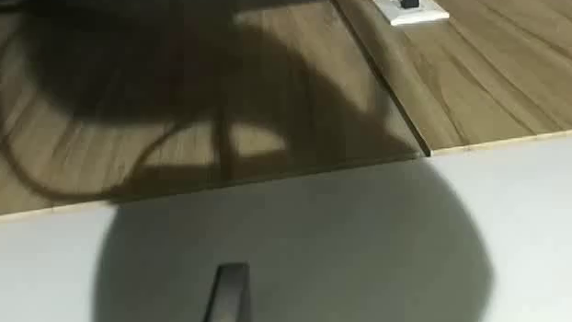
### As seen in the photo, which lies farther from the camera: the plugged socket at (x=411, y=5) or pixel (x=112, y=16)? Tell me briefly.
Pixel (x=112, y=16).

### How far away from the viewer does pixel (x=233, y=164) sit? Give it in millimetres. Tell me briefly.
Somewhere near 639 mm.

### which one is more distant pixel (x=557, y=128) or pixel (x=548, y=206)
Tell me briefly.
That's pixel (x=557, y=128).

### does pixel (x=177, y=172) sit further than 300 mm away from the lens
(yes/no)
Yes.

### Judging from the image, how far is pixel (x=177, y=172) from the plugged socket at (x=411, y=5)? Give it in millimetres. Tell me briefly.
Around 490 mm.

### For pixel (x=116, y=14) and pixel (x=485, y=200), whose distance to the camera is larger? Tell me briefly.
Pixel (x=116, y=14) is more distant.

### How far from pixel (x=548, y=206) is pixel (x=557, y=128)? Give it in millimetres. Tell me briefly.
About 126 mm apart.

